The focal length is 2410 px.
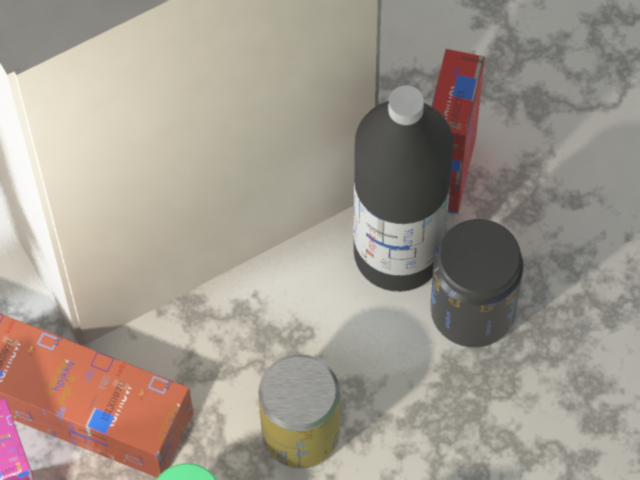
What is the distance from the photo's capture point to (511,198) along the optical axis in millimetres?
2375

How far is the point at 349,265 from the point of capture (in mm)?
2346

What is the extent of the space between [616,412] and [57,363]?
0.528 m

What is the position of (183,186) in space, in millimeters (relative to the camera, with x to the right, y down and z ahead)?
(-121, -47, 2135)

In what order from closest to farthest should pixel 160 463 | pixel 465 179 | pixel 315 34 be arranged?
pixel 315 34 → pixel 160 463 → pixel 465 179

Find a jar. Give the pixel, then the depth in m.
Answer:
[476, 283], 2.197 m

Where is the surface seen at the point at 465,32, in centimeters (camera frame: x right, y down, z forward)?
(14.8, -21.1, 245.3)

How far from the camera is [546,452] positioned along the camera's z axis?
2264mm

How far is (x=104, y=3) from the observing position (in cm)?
184.8

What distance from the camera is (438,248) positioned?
2.233 m

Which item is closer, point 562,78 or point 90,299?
point 90,299

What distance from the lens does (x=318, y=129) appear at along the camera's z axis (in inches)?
85.96

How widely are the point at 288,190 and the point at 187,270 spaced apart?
0.416 feet

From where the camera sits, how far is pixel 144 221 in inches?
84.77

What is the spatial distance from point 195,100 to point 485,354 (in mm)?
455

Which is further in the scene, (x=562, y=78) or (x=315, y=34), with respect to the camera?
(x=562, y=78)

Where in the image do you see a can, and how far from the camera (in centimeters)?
(299, 411), 216.6 centimeters

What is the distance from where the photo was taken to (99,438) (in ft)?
7.281

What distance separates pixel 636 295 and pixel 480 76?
10.75 inches
